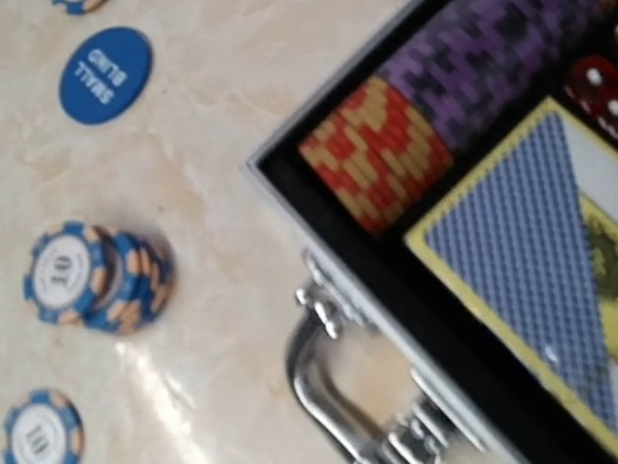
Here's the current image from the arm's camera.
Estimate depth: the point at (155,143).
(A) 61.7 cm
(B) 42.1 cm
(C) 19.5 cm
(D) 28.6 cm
(D)
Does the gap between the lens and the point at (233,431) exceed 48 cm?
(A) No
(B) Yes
(A)
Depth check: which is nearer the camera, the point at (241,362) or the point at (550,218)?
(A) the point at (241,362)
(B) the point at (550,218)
(B)
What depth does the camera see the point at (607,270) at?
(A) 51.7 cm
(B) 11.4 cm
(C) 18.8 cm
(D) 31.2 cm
(C)
